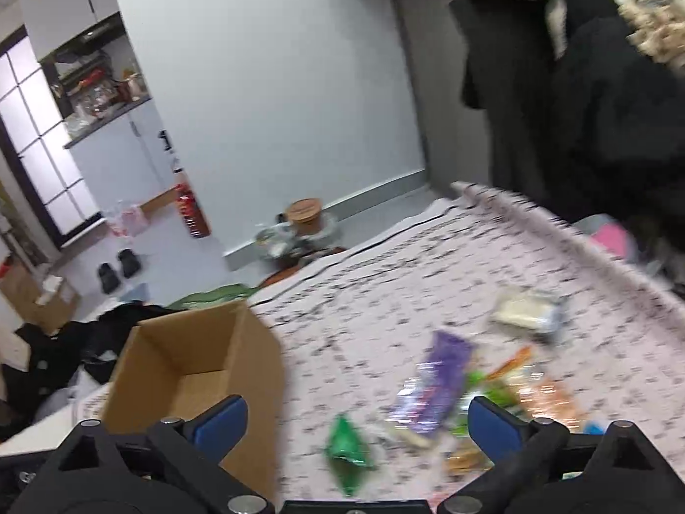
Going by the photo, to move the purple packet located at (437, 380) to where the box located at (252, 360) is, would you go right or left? left
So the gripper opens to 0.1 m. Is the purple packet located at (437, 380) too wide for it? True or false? false
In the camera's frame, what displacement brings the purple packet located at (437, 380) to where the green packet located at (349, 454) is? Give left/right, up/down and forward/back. 0.075 m left, then 0.051 m down, then 0.038 m back
